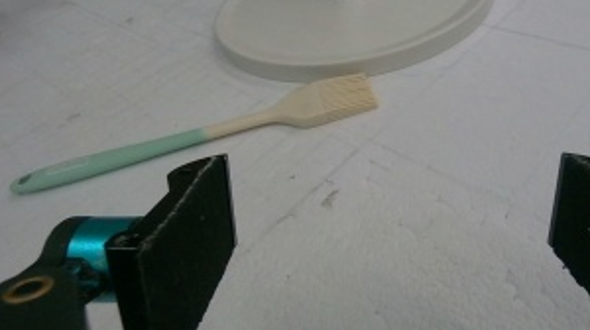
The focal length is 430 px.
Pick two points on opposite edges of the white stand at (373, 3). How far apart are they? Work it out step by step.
Physical size ≈ 20.2 cm
Edge pixels: (225, 3), (490, 3)
Size in pixels = 490 - 225 = 265 px
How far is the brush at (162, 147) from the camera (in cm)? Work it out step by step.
Physical size ≈ 20.2 cm
Edge pixels: (13, 190), (370, 88)
Size in pixels = sqrt((370 - 13)^2 + (190 - 88)^2) = 371 px
Depth = focal length * physical size / size in pixels = 430 * 20.2 / 371 = 23.4 cm
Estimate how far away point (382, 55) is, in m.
0.249
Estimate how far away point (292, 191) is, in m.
0.197
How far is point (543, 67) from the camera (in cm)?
23.3
